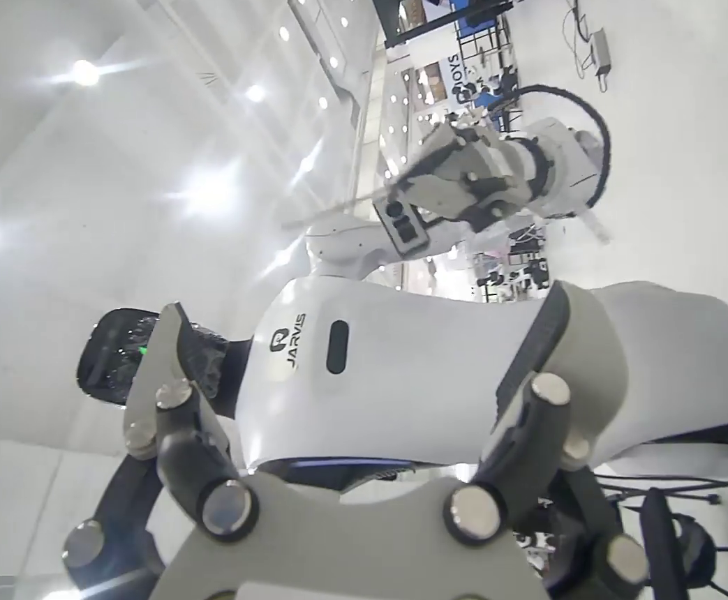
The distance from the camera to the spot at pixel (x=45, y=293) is 2.679 m.
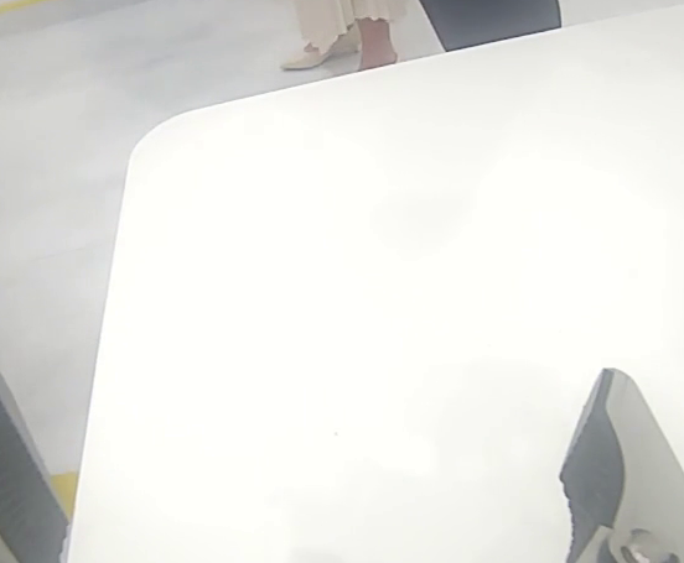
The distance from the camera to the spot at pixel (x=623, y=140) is 0.375 m.
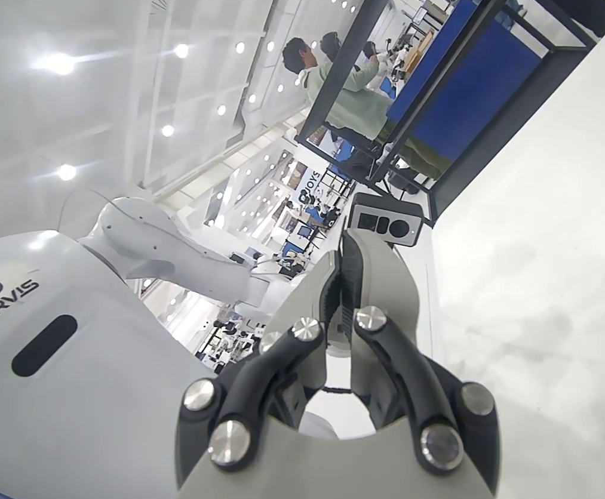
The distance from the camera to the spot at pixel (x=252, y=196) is 6.161 m.
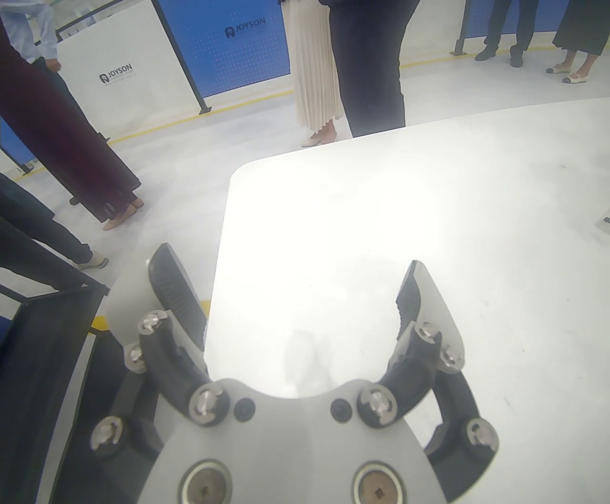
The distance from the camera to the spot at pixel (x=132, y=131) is 2.721 m.
